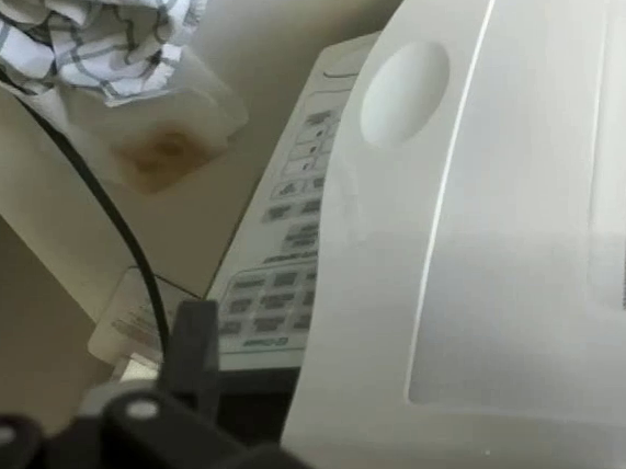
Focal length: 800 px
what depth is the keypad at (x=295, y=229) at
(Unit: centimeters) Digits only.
34.4
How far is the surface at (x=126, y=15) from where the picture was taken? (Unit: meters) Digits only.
0.476
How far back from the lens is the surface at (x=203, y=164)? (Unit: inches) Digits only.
23.3
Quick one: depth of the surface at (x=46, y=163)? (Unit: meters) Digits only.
0.650
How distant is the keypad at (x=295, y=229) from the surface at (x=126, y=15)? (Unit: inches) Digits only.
8.3
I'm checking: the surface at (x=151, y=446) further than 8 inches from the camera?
No
